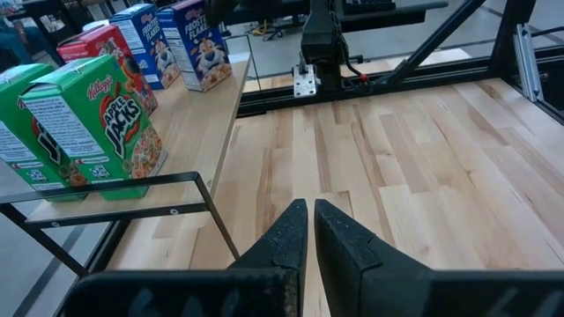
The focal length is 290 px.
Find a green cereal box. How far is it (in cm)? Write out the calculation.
Location: (79, 100)
Opposite edges: (63, 67), (124, 179)
Apparent size = √((124 - 63)² + (179 - 67)²) = 128 px
Actual size ≈ 10.5 cm
Distance = focal length · actual size / apparent size = 290 · 10.5 / 128 = 23.8 cm
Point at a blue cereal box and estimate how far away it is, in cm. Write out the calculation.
Location: (195, 39)
Opposite edges: (172, 54), (220, 34)
Apparent size = √((220 - 172)² + (54 - 34)²) = 52 px
Actual size ≈ 8.0 cm
Distance = focal length · actual size / apparent size = 290 · 8.0 / 52 = 44.6 cm
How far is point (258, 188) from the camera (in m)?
0.48
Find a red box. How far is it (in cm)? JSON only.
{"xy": [100, 40], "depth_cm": 34.4}
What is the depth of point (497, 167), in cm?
42.2
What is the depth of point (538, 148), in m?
0.44
